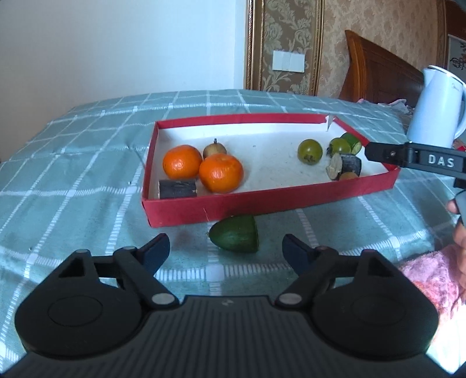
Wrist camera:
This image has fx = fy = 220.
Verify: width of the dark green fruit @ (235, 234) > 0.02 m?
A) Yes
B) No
A
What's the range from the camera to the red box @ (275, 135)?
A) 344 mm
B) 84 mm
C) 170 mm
A
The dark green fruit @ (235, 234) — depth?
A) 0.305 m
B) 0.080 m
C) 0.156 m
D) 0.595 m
C
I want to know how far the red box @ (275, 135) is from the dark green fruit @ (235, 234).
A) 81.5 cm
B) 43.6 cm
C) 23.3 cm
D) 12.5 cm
C
